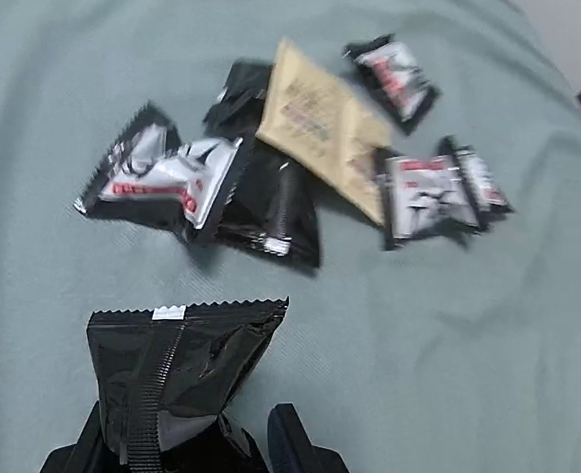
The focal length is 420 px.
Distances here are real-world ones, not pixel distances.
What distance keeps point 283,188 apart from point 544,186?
26.4 cm

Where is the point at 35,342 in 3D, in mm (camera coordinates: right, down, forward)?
(-100, 40, 138)

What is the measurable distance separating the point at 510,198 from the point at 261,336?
263 mm

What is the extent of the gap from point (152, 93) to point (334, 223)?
0.116 metres

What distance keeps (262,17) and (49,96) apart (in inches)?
6.09

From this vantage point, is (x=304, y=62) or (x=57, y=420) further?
(x=304, y=62)

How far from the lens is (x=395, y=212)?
0.220 meters

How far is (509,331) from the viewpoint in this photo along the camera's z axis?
23.5 centimetres

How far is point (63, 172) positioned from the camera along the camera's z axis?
0.170 meters

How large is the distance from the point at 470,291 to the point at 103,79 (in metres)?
0.238

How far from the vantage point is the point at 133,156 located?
6.89 inches

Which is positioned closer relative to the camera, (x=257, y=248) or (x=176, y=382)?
(x=176, y=382)

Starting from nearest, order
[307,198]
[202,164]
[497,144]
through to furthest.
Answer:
[202,164] → [307,198] → [497,144]

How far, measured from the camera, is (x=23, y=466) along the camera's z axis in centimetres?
11.7

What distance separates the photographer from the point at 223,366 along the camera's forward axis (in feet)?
0.296

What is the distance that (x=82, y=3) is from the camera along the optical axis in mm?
219

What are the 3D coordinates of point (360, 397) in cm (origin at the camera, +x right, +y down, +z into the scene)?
(3.5, 7.3, 18.2)

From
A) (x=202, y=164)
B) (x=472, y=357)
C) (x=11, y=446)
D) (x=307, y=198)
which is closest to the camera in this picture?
(x=11, y=446)

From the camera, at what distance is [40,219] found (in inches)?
6.21

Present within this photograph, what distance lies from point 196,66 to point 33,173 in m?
0.110

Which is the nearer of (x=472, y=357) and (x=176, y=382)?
(x=176, y=382)

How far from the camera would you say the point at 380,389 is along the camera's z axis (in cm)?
18.7

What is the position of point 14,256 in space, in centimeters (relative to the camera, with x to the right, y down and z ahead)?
(-11.5, 0.5, 14.7)
